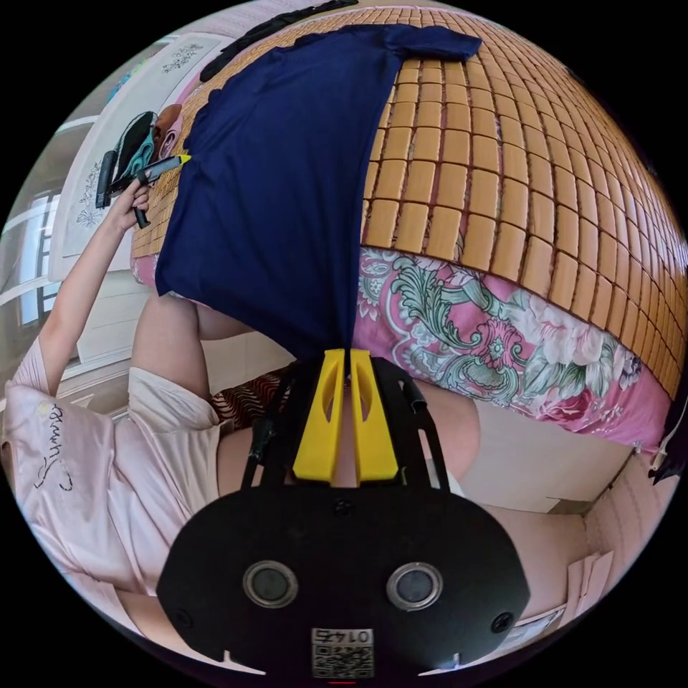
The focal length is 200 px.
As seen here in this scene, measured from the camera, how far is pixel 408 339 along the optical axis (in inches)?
6.59

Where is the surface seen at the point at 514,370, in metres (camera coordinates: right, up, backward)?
(0.142, -0.015, -0.129)

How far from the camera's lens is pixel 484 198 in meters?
0.100

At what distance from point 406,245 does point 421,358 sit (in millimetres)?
96

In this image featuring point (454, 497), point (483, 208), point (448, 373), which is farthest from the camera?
point (448, 373)

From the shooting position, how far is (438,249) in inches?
5.05

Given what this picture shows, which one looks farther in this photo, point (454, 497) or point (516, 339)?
point (516, 339)

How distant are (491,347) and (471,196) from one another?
0.118m

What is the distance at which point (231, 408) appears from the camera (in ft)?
1.296

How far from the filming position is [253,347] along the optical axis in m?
1.073

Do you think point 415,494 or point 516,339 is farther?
point 516,339

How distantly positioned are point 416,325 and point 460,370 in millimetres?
56

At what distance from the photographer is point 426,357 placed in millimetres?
168

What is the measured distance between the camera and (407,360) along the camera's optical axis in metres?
0.179

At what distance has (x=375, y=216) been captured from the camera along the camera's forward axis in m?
0.142

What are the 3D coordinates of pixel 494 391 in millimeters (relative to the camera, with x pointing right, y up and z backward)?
(136, -35, -147)

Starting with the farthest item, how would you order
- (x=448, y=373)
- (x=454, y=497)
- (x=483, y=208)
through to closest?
1. (x=448, y=373)
2. (x=483, y=208)
3. (x=454, y=497)

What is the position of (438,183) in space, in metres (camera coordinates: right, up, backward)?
(0.075, 0.131, -0.112)

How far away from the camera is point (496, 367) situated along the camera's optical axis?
136 millimetres

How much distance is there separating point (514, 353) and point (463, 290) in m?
0.066

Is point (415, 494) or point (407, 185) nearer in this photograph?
point (415, 494)

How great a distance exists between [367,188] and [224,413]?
45.9 cm

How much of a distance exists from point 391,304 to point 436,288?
0.128ft
